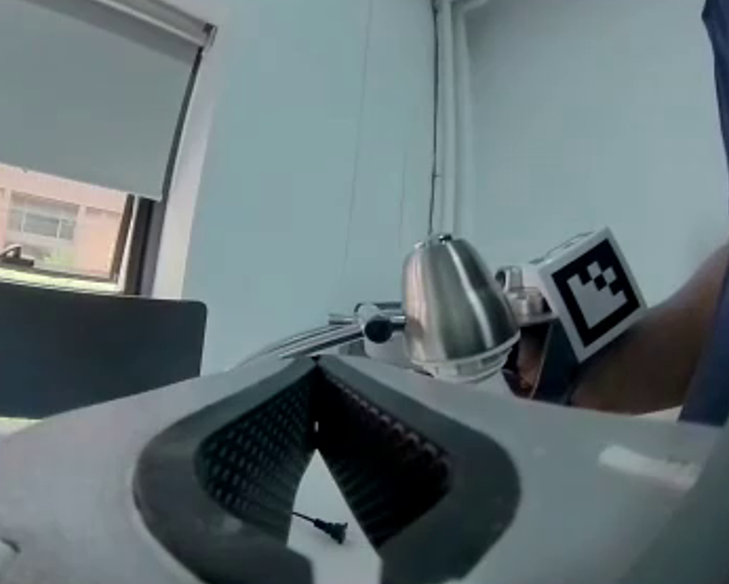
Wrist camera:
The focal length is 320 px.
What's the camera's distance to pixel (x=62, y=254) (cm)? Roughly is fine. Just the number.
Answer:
77
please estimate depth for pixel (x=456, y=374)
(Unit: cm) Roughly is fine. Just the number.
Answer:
16
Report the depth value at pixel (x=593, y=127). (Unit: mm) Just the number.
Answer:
1229
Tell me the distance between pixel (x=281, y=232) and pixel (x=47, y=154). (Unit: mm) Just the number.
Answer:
642
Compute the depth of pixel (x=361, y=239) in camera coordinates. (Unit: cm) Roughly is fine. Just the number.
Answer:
111
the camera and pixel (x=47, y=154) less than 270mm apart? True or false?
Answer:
false
